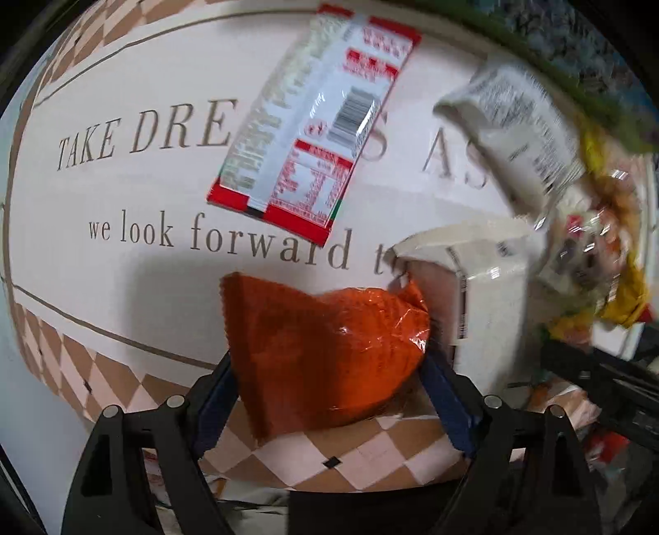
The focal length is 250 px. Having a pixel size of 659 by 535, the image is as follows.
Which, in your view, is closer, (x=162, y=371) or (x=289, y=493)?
(x=162, y=371)

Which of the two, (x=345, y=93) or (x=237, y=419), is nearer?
(x=345, y=93)

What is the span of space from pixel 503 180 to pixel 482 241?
0.114 feet

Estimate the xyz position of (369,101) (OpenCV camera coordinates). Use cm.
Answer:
(1.5, -7.0, 8.2)

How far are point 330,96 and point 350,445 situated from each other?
0.174 m

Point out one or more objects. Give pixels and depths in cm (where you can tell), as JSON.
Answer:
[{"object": "lettered tablecloth", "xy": [123, 255], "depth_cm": 9.3}, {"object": "orange snack bag", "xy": [312, 329]}, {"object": "red-and-white wrapper", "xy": [312, 123], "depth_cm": 8.4}, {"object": "white pack", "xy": [489, 304], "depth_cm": 8.5}, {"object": "white printed bag", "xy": [519, 136], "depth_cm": 8.1}]

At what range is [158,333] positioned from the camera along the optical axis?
10.2cm

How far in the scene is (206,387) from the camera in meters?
0.073

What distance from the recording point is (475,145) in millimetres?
89

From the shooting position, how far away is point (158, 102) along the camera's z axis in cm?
7.7

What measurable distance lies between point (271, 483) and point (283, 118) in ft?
0.704

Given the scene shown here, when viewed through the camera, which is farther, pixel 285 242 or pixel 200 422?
pixel 285 242

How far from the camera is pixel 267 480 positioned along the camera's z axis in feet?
0.427

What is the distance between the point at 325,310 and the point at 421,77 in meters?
0.107

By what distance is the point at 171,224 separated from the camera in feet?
0.299

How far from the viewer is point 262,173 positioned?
0.288 ft

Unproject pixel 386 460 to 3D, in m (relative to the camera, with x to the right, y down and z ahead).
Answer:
(0.035, 0.116, 0.128)

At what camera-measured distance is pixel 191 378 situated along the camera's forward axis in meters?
0.109
